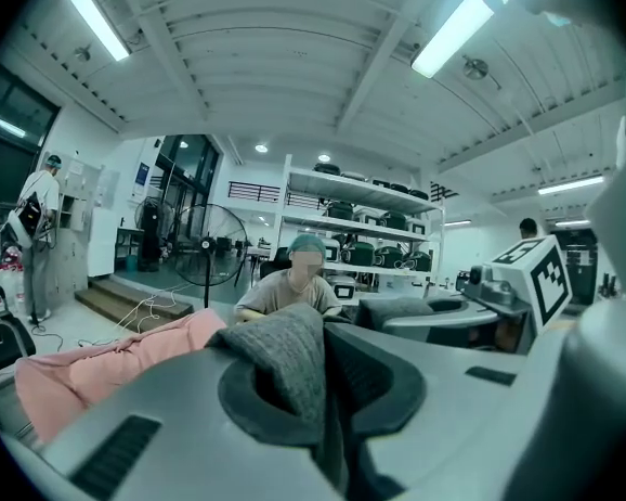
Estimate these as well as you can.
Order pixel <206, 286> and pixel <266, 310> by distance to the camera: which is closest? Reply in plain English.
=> Looks like pixel <266, 310>.
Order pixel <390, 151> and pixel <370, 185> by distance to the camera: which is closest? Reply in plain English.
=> Looks like pixel <370, 185>.
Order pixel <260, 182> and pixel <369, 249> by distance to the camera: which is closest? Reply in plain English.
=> Looks like pixel <369, 249>.
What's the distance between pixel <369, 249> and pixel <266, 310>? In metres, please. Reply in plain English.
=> Around 1.27 metres.
